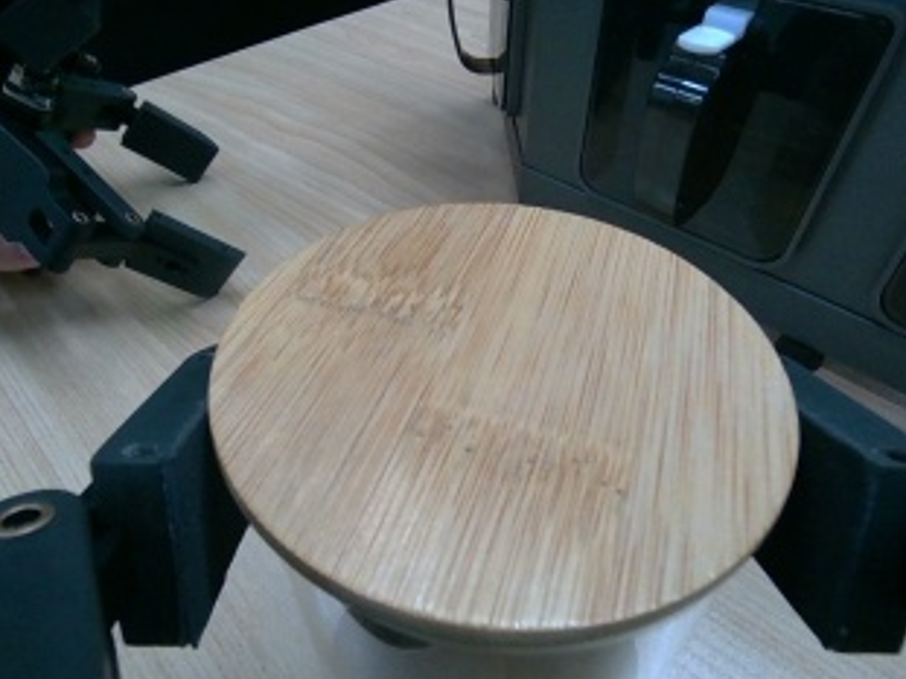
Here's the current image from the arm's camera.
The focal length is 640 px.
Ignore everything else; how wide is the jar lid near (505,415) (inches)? 2.5
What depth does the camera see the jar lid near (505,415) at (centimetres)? 6.9
